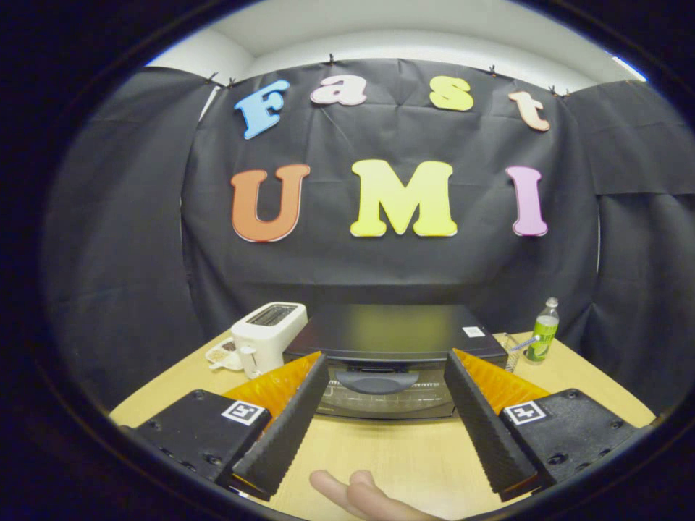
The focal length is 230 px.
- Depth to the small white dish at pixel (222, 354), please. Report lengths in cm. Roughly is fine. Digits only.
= 51
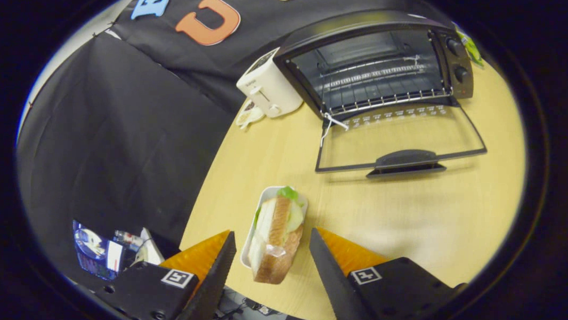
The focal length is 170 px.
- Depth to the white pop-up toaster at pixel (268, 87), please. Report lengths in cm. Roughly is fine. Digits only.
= 35
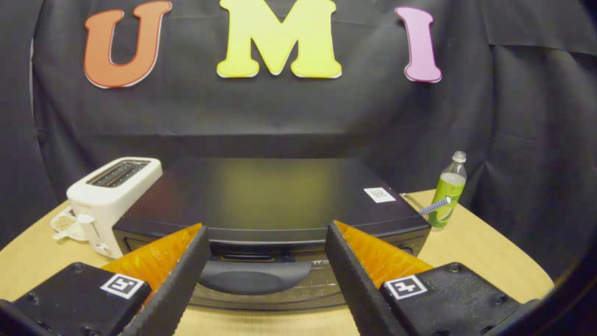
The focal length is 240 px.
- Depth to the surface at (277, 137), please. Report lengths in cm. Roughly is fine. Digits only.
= 60
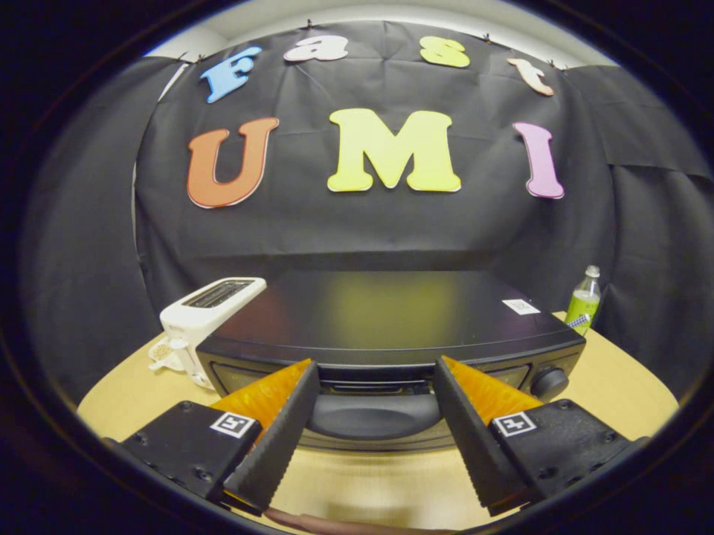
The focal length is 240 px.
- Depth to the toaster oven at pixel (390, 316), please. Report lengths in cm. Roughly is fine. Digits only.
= 21
